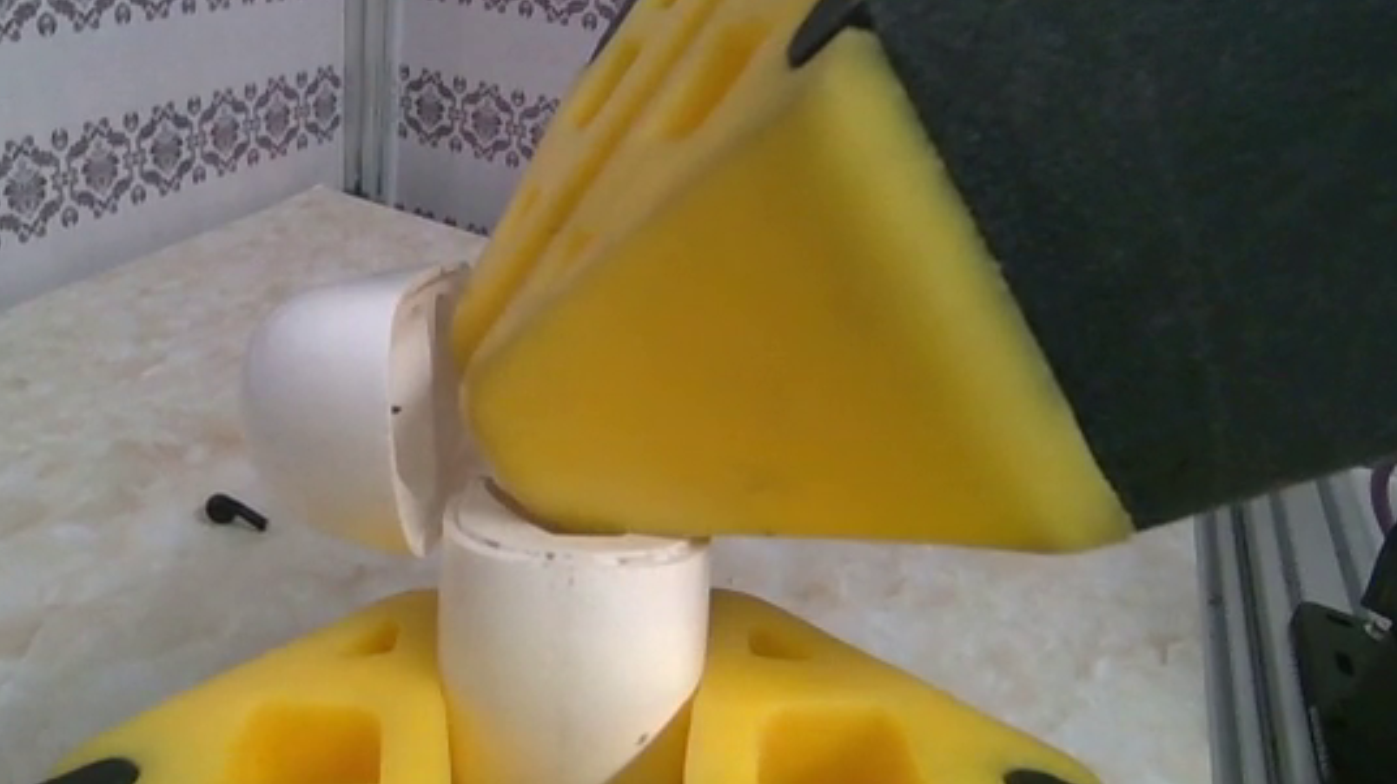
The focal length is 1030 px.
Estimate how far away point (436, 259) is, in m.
0.810
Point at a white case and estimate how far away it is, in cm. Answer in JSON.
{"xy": [527, 587], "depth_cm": 6.8}
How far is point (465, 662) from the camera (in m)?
0.070
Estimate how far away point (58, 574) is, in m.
0.458
